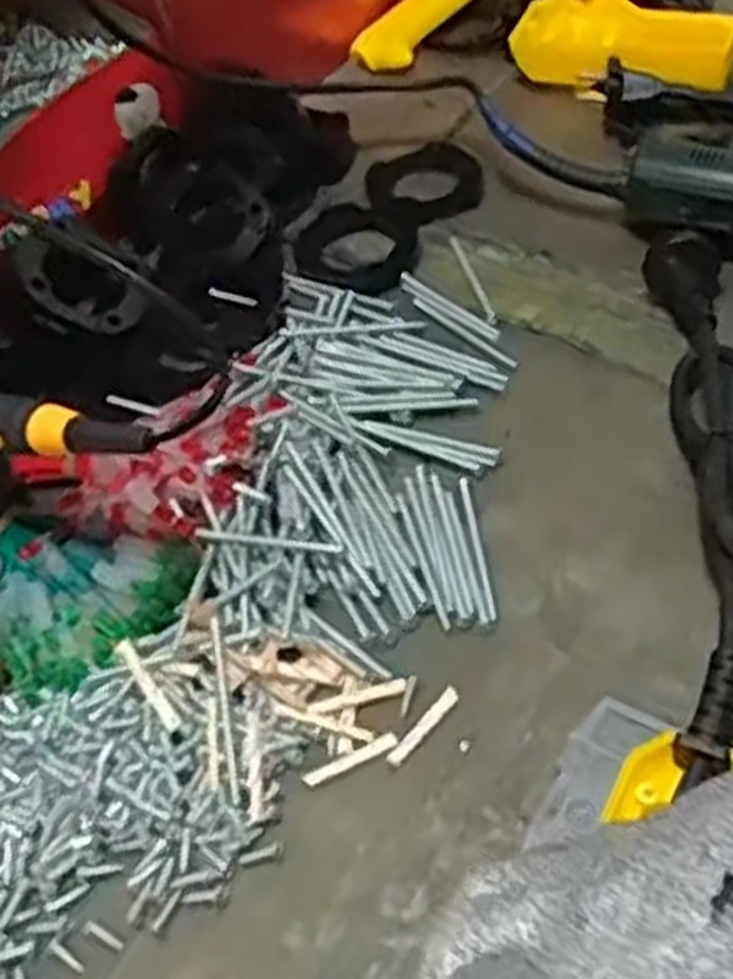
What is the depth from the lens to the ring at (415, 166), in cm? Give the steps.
Edges: (369, 205), (480, 165)
Real size across the view ~ 6.1 cm
Size in the image = sqrt((480 - 369)**2 + (205 - 165)**2) = 118 px
Focal length ~ 1130 px
Distance = focal length * real size / size in the image = 1130 * 6.1 / 118 = 58.4 cm
